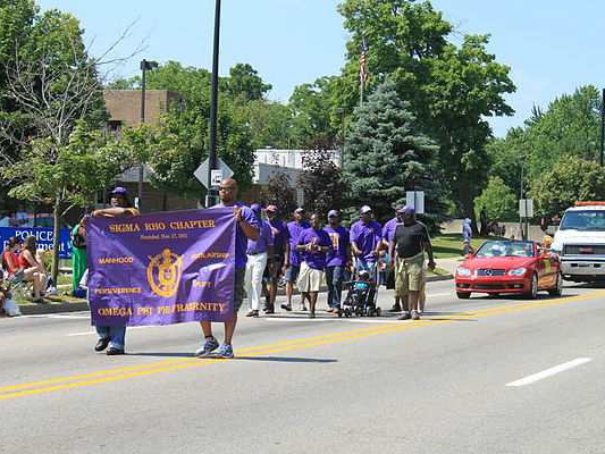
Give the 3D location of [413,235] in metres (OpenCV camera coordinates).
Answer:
(1.84, 0.14, 15.74)

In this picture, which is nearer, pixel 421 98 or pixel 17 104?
pixel 17 104

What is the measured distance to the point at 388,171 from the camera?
144 ft

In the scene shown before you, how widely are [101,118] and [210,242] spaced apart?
115 ft

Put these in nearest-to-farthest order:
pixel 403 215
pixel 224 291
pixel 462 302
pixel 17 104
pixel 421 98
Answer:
pixel 224 291 → pixel 403 215 → pixel 462 302 → pixel 17 104 → pixel 421 98

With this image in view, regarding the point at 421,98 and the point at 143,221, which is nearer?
the point at 143,221

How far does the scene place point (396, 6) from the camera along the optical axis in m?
63.6

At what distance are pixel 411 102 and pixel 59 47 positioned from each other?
30596 millimetres

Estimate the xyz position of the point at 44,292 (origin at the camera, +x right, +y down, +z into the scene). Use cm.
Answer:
(-520, 132, 1937)

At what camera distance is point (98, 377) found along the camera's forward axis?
30.9 ft

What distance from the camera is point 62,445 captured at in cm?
643

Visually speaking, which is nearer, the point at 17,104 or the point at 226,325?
the point at 226,325

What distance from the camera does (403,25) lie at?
201 ft

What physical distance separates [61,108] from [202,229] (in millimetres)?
13961

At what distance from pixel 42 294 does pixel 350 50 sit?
4856cm

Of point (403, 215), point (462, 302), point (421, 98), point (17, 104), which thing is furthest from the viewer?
point (421, 98)

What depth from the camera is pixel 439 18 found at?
6394 cm

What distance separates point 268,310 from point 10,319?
14.9 feet

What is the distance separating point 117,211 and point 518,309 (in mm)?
10366

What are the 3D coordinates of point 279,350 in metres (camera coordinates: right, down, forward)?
(-0.28, 1.52, 11.78)

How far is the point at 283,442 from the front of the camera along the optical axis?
6.61m

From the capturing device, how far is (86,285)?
11.2 m

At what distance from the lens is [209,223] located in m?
10.5
